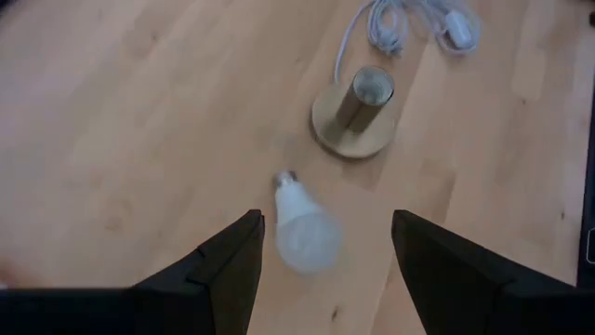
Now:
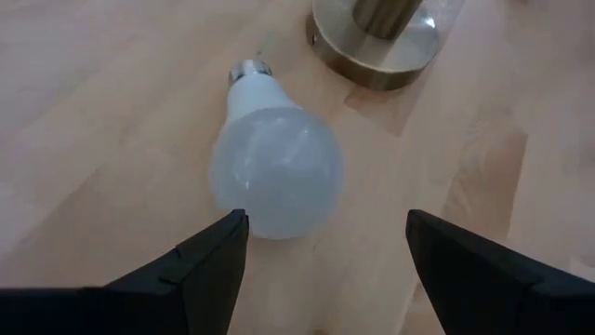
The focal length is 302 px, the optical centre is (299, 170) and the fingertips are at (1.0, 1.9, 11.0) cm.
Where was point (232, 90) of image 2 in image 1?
[278, 193]
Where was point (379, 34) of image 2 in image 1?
[355, 130]
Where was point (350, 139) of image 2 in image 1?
[344, 200]
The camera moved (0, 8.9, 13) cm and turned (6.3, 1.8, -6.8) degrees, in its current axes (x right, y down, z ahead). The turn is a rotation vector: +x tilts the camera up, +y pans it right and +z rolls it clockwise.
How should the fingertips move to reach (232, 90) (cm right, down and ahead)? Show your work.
Same point in image 1: (278, 193)
Lens distortion: small
With the camera's turn undone = (278, 193) rotated by (-6.3, -1.8, 6.8) degrees = (263, 224)
Parallax in y = 224 - 90 = 134 px
Pixels from centre = 224 - 170 = 54 px
Depth = (focal length × move down - pixels from centre × move ahead) / parallax = (302 × 8.9 - 54 × 13) / 134 = (2687.8 - 702) / 134 = 1985.8 / 134 = 14.8 cm
Right of the camera = (x - centre x) × depth / focal length = (232 - 299) × 14.8 / 302 = -3.3 cm
Down from the camera = (y - centre y) × depth / focal length = (90 - 170) × 14.8 / 302 = -3.9 cm
Offset = (right, down, depth) - fingertips = (-3.3, -3.9, 14.8) - (1.0, 1.9, 11.0) = (-4.3, -5.8, 3.8) cm
If I closed now, would that point be between the fingertips? no
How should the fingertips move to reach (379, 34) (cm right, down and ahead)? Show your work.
Same point in image 1: (355, 130)
Lens distortion: small
With the camera's turn undone = (355, 130) rotated by (-6.3, -1.8, 6.8) degrees = (347, 170)
Parallax in y = 170 - 34 = 136 px
Pixels from centre = 170 - 170 = 0 px
Depth = (focal length × move down - pixels from centre × move ahead) / parallax = (302 × 8.9 - 0 × 13) / 136 = (2687.8 - 0) / 136 = 2687.8 / 136 = 19.8 cm
Right of the camera = (x - centre x) × depth / focal length = (379 - 299) × 19.8 / 302 = 5.2 cm
Down from the camera = (y - centre y) × depth / focal length = (34 - 170) × 19.8 / 302 = -8.9 cm
Offset = (right, down, depth) - fingertips = (5.2, -8.9, 19.8) - (1.0, 1.9, 11.0) = (4.2, -10.8, 8.8) cm
If I closed now, would that point be between the fingertips? no
